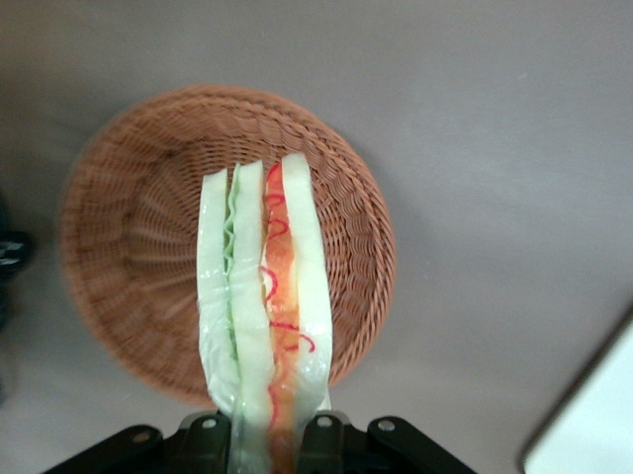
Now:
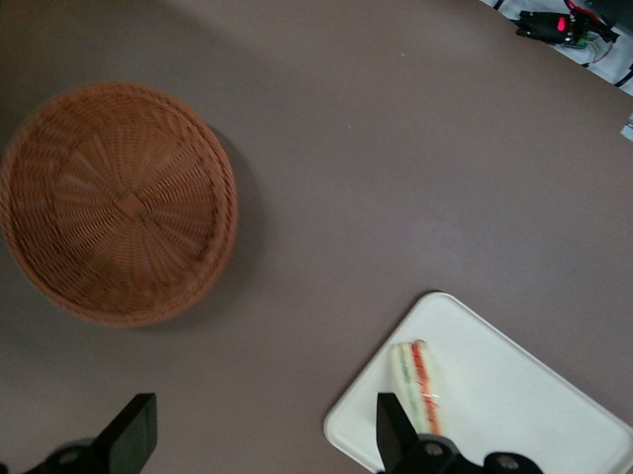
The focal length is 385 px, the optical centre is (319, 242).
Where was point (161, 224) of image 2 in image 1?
hidden
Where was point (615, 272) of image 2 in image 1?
out of view
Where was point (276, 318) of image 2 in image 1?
[445, 354]
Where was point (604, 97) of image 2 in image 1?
out of view
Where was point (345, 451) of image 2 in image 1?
out of view
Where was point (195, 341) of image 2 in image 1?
[345, 396]
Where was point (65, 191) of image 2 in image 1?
[142, 249]
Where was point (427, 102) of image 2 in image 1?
out of view
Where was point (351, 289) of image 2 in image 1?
[543, 302]
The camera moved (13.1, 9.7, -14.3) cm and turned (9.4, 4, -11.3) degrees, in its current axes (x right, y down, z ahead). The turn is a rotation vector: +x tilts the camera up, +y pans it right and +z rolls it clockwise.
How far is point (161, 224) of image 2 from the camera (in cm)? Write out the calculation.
In image 1: hidden, so can't triangulate
Depth ≈ 50.0 cm
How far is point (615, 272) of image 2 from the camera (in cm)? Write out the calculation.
In image 1: out of view, so can't triangulate
Depth ≈ 50.8 cm
